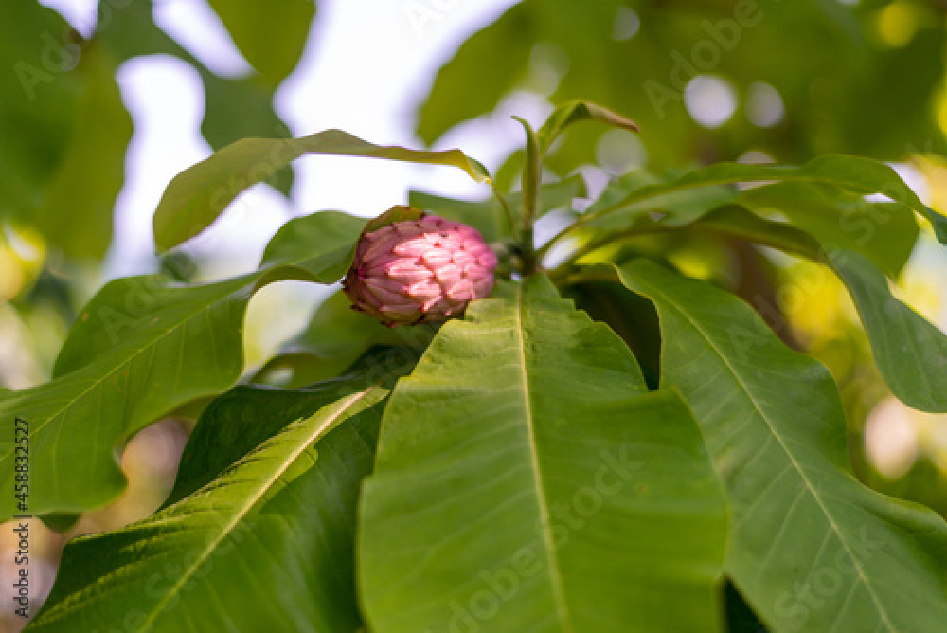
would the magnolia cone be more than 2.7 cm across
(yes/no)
Yes
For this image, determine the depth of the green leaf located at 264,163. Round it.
55 cm
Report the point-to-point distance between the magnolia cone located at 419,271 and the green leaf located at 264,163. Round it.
10 cm
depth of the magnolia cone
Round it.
61 cm
